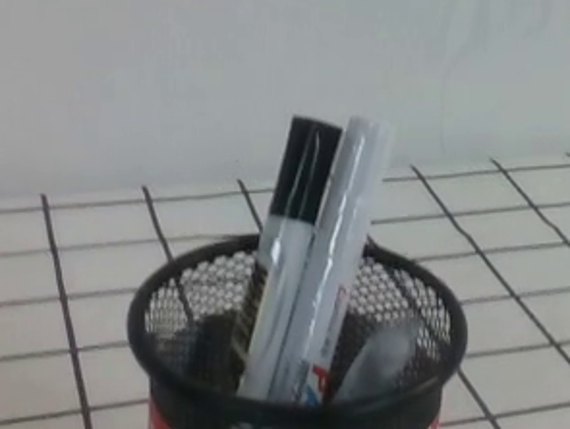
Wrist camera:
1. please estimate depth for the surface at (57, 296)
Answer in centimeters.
51.6 centimeters.
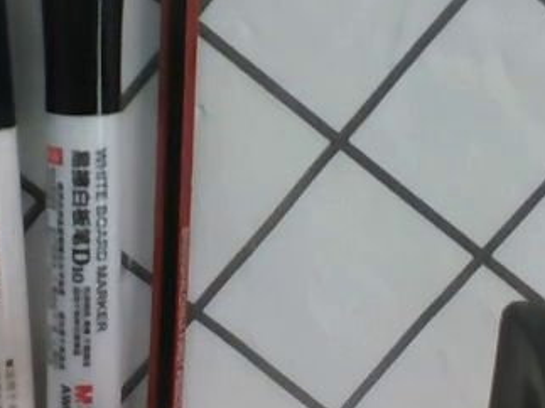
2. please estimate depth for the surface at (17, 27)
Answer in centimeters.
19.9 centimeters.
